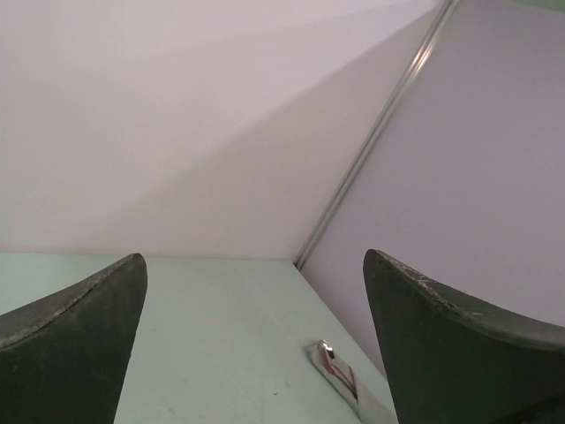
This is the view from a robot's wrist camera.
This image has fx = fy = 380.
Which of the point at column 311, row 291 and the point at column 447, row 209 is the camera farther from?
point at column 311, row 291
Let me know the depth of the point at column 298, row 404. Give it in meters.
0.82
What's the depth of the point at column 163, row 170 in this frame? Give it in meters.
0.89
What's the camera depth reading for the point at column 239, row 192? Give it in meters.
1.06
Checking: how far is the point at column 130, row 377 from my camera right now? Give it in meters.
0.68
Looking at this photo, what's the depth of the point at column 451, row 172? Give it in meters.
1.01
